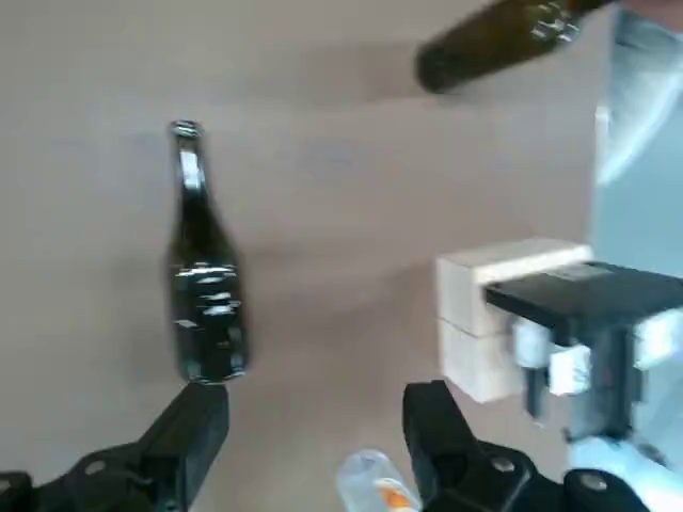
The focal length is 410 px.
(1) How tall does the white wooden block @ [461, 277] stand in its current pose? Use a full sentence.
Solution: In this pose, the height of the white wooden block @ [461, 277] is 9.8 centimeters.
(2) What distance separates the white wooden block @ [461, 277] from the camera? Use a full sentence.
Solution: In this image, the depth of the white wooden block @ [461, 277] is roughly 57.2 centimeters.
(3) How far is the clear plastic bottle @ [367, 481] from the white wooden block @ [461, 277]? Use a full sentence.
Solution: The Euclidean distance from the clear plastic bottle @ [367, 481] to the white wooden block @ [461, 277] measures 32.4 centimeters.
